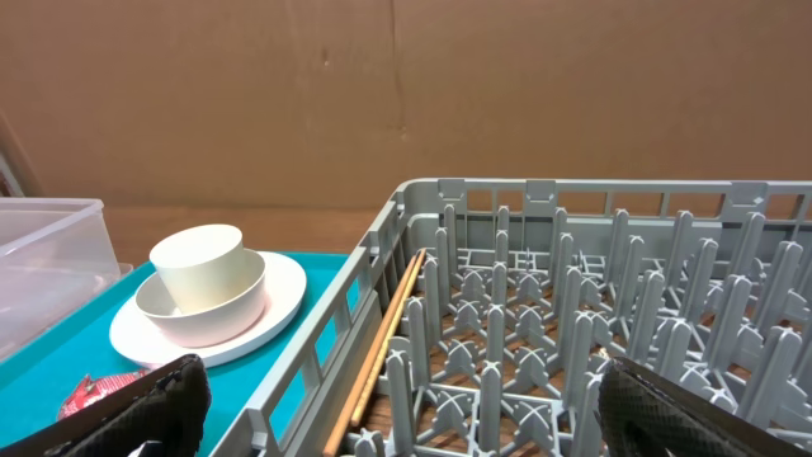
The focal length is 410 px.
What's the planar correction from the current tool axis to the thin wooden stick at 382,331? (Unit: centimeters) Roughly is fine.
left 2 centimeters and down 15 centimeters
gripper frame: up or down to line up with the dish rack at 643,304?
down
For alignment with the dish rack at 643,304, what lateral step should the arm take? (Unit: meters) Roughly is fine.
right 0.17 meters
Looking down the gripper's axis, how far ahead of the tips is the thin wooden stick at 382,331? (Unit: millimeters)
209 millimeters
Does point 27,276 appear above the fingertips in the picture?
yes
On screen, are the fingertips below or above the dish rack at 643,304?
below
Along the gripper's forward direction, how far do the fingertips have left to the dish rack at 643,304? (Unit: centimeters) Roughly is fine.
17 centimeters
